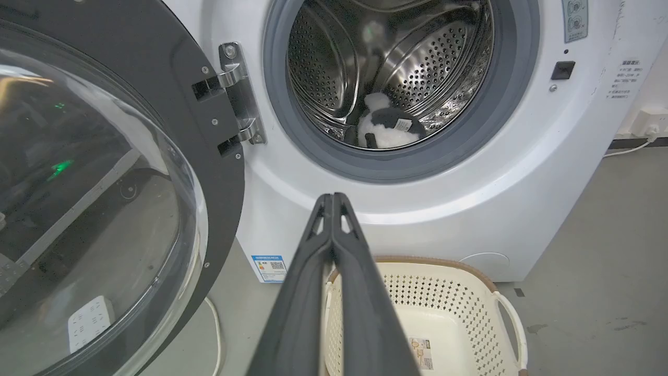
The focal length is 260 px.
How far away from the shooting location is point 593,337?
492 millimetres

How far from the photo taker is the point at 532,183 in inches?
15.62

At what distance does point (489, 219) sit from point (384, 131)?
25.4 cm

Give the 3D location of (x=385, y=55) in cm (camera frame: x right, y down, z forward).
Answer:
(13.4, -34.3, 64.1)

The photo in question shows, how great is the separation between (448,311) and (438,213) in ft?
0.79

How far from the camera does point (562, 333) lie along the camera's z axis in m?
0.51

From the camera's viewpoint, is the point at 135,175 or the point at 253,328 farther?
the point at 253,328

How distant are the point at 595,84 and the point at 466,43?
11.47 inches

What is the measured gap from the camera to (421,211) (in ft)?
1.50

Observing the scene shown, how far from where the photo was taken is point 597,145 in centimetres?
35.1

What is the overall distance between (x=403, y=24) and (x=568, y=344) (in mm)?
772

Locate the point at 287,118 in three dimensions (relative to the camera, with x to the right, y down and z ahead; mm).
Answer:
(-67, -110, 382)

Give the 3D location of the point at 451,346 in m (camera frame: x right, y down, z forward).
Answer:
(0.239, 0.310, 0.501)

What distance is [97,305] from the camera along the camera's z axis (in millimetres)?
288

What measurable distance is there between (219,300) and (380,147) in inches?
21.12

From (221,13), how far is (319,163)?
0.763ft

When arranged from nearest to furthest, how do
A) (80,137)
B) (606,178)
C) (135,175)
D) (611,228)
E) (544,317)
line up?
1. (80,137)
2. (135,175)
3. (544,317)
4. (611,228)
5. (606,178)

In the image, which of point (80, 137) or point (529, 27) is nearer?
point (80, 137)

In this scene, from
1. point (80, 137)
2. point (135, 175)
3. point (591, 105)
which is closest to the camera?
point (80, 137)

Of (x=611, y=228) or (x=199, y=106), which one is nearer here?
(x=199, y=106)

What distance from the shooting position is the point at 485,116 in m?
0.37

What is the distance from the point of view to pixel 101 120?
20.2 centimetres

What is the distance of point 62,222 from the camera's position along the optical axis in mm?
241
